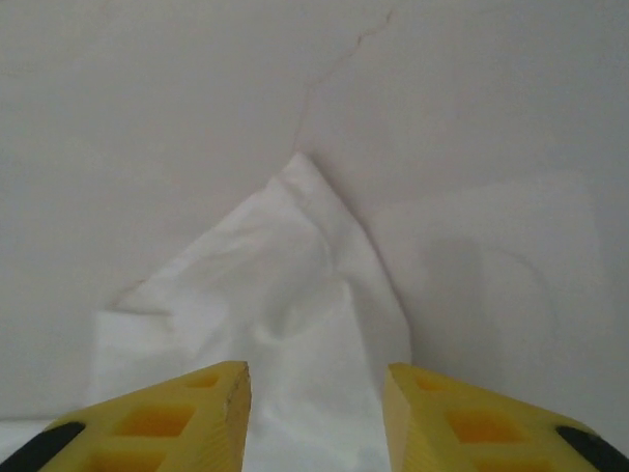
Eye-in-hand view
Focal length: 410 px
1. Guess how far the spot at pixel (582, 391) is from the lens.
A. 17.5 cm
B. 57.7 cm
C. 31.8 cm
A.
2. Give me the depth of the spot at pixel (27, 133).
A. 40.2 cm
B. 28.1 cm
B.
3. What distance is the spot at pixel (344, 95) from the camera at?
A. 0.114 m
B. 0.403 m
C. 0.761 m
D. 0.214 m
D.
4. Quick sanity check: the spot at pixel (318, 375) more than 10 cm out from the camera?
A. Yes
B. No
A.
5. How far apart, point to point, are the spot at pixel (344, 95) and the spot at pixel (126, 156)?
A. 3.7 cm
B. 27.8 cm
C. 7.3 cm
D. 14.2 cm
D.
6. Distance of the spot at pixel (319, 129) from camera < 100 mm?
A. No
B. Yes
A.
